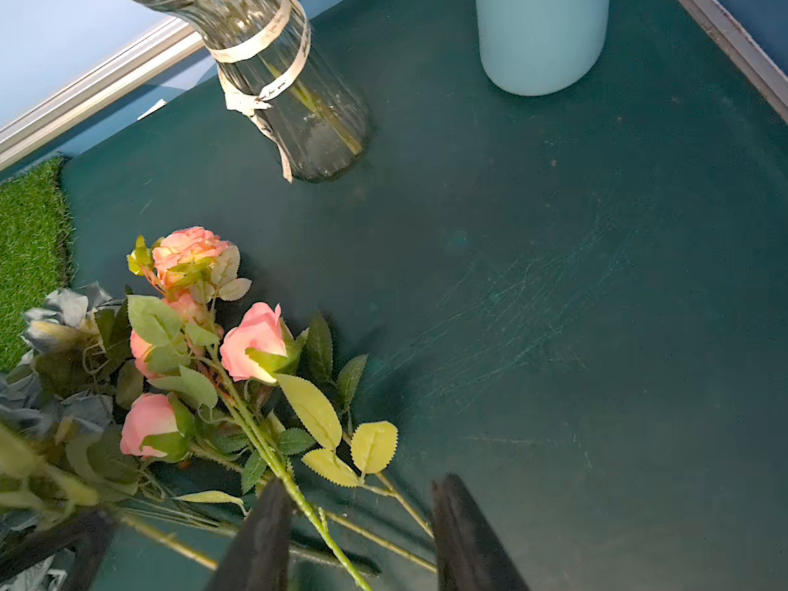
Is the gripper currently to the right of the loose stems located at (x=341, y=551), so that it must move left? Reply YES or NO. YES
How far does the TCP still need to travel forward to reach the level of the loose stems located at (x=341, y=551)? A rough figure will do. 13 centimetres
